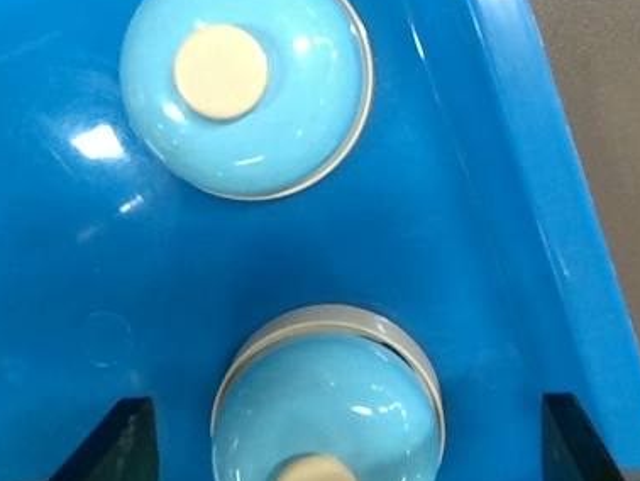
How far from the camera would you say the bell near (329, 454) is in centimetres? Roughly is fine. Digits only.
15
